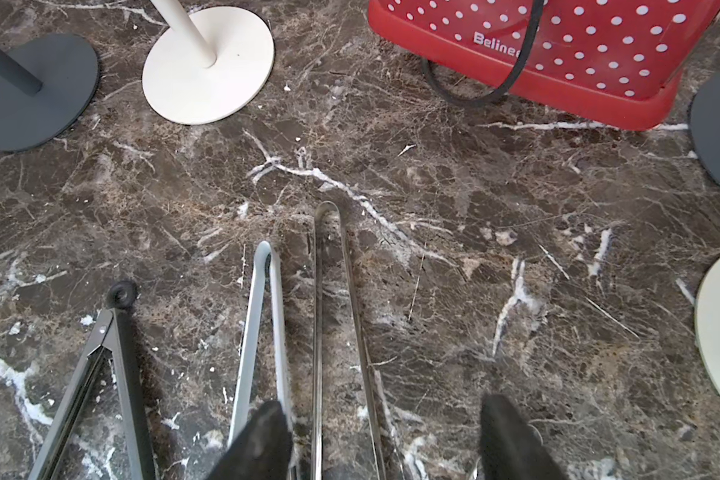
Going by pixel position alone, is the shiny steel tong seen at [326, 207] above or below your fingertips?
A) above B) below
A
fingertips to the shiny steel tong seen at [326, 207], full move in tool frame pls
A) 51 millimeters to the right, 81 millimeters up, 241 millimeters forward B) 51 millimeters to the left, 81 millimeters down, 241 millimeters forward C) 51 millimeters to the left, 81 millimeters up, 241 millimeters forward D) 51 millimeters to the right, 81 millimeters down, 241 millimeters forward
B
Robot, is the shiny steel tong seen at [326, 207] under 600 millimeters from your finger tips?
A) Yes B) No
A
